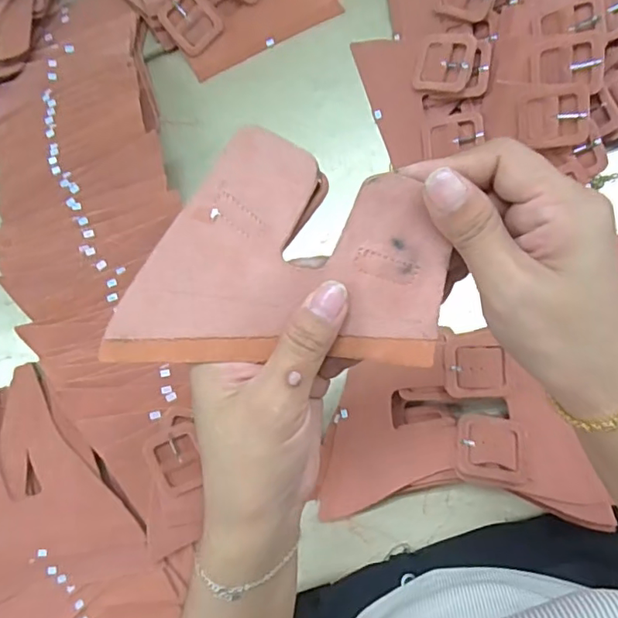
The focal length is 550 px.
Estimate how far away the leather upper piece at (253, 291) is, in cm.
23.8
